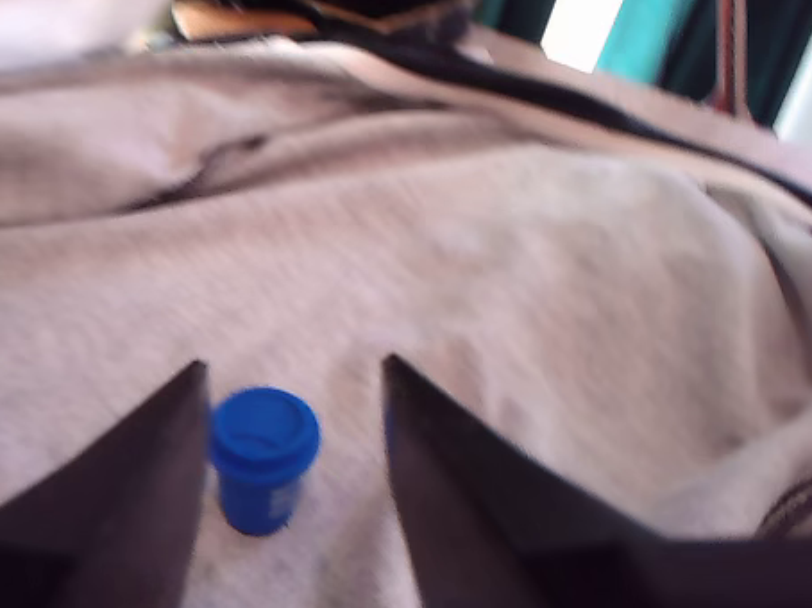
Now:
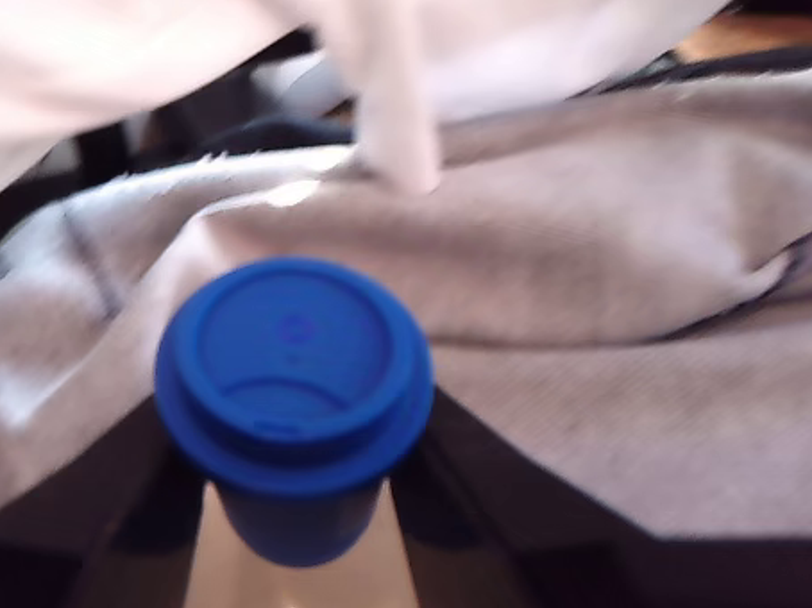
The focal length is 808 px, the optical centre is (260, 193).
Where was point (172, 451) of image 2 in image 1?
on the gripper
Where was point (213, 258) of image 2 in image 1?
out of view
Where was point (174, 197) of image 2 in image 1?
out of view
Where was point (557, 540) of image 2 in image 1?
on the gripper
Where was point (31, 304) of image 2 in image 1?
out of view
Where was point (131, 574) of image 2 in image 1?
on the gripper
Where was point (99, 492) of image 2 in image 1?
on the gripper
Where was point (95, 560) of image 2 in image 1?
on the gripper
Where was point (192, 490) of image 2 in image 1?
on the gripper
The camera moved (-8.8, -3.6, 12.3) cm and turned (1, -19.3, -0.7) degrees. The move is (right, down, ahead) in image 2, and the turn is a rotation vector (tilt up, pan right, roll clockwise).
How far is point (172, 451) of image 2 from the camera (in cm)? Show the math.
Same point in image 1: it moves with the camera, so can't triangulate
Depth by eye ≈ 10.4 cm
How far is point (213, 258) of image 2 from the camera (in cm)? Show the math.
Same point in image 1: out of view, so can't triangulate
Depth by eye ≈ 34.9 cm
